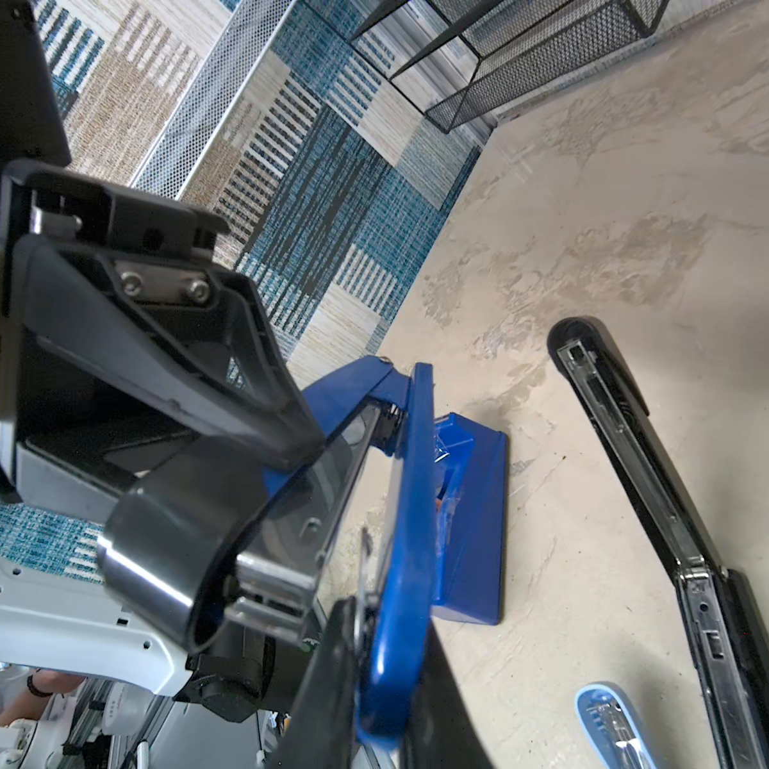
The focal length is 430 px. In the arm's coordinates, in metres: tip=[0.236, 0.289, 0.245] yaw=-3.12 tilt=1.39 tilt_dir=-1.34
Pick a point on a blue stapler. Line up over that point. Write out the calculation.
Blue stapler: pixel (405, 506)
Going straight down, the gripper lands at: (373, 626)
Offset right in the image ≈ 0.019 m
Offset up in the image ≈ 0.016 m
Image right, in the arm's axes = (cos(yaw), sin(yaw)) = (cos(-3.12), sin(-3.12)) = (-1.000, -0.022)
Image up, in the arm's axes = (-sin(yaw), cos(yaw)) = (0.022, -1.000)
Move = offset right * image right + offset up * image up = 0.019 * (-1.000, -0.022) + 0.016 * (0.022, -1.000) = (-0.019, -0.016) m
Target = tip + move = (0.236, 0.289) + (-0.019, -0.016) = (0.217, 0.273) m
Distance to move = sqrt((-0.019)^2 + (-0.016)^2) = 0.025 m
Lined up before moving (within 0.02 m)? 0.025 >= 0.02, so no
